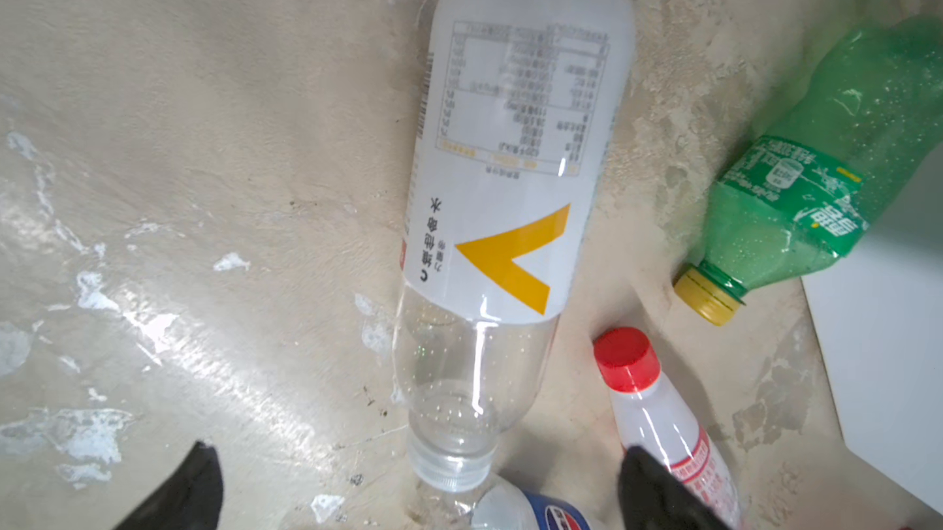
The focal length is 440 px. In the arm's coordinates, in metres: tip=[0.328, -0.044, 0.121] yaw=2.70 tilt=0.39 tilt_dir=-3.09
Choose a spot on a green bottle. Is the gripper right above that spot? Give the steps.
Green bottle: pixel (895, 89)
Spot straight below the gripper: (330, 271)
Offset right in the picture ≈ 0.246 m
Offset up in the picture ≈ 0.072 m
Picture right, in the arm's axes = (cos(yaw), sin(yaw)) = (cos(2.70), sin(2.70)) = (-0.904, 0.427)
Picture up, in the arm's axes = (-sin(yaw), cos(yaw)) = (-0.427, -0.904)
Move = offset right * picture right + offset up * picture up = 0.246 * (-0.904, 0.427) + 0.072 * (-0.427, -0.904) = (-0.253, 0.040) m
Target = tip + move = (0.328, -0.044) + (-0.253, 0.040) = (0.075, -0.004) m
Distance to move = sqrt((-0.253)^2 + 0.040^2) = 0.256 m
Lined up (within 0.02 m)? 0.256 >= 0.02, so no
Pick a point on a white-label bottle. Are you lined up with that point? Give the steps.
White-label bottle: pixel (533, 31)
Spot straight below the gripper: (330, 271)
Offset right in the picture ≈ 0.049 m
Offset up in the picture ≈ 0.087 m
Picture right, in the arm's axes = (cos(yaw), sin(yaw)) = (cos(2.70), sin(2.70)) = (-0.904, 0.427)
Picture up, in the arm's axes = (-sin(yaw), cos(yaw)) = (-0.427, -0.904)
Move = offset right * picture right + offset up * picture up = 0.049 * (-0.904, 0.427) + 0.087 * (-0.427, -0.904) = (-0.081, -0.058) m
Target = tip + move = (0.328, -0.044) + (-0.081, -0.058) = (0.247, -0.102) m
Distance to move = sqrt((-0.081)^2 + (-0.058)^2) = 0.100 m
Lined up (within 0.02 m)? 0.100 >= 0.02, so no
